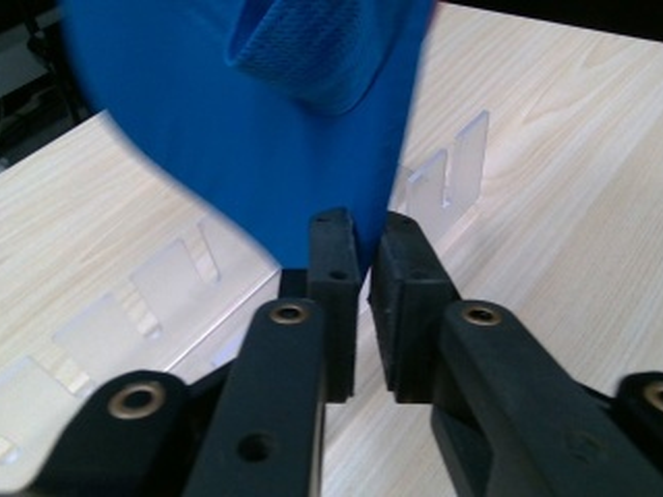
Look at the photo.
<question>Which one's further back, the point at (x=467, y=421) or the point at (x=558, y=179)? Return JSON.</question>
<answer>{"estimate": "point at (x=558, y=179)"}</answer>
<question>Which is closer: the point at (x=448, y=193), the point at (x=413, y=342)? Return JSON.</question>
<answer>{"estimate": "point at (x=413, y=342)"}</answer>
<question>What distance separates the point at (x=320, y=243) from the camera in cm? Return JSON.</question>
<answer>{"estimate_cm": 9.9}</answer>
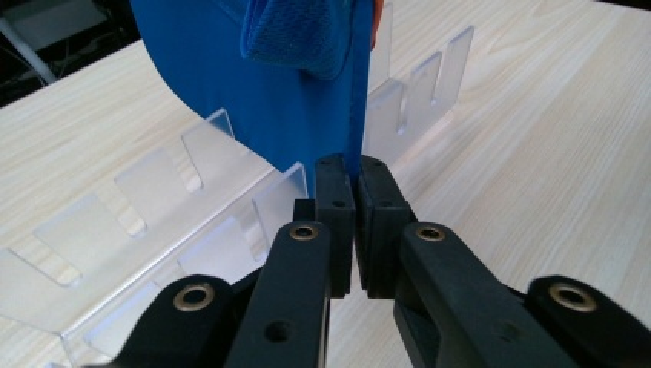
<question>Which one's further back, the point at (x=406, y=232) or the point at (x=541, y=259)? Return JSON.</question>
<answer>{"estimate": "point at (x=541, y=259)"}</answer>
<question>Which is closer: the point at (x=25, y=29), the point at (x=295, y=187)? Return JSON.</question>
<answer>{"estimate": "point at (x=295, y=187)"}</answer>
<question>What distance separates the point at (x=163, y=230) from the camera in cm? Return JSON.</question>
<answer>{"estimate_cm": 20.2}</answer>
